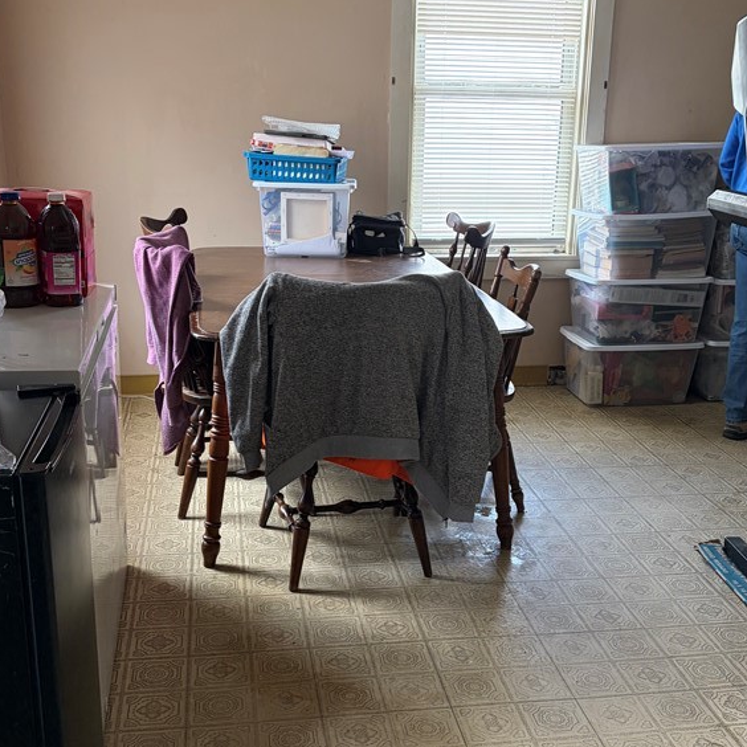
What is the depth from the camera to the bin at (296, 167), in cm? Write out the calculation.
Edge pixels: (246, 166), (346, 172)
Physical size across the line of sight ≈ 40.0 cm
Size in the image = √((346 - 246)² + (172 - 166)²) = 100 px
Focal length ≈ 1020 px
Depth = focal length · physical size / size in the image = 1020 · 40.0 / 100 = 408.0 cm
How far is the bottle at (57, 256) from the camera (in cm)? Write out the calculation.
Edge pixels: (55, 192), (64, 306)
Physical size across the line of sight ≈ 29.0 cm
Size in the image = √((64 - 55)² + (306 - 192)²) = 114 px
Depth = focal length · physical size / size in the image = 1020 · 29.0 / 114 = 259.5 cm
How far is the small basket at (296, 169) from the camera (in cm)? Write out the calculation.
Edge pixels: (246, 166), (346, 172)
Physical size across the line of sight ≈ 40.0 cm
Size in the image = √((346 - 246)² + (172 - 166)²) = 100 px
Depth = focal length · physical size / size in the image = 1020 · 40.0 / 100 = 408.0 cm
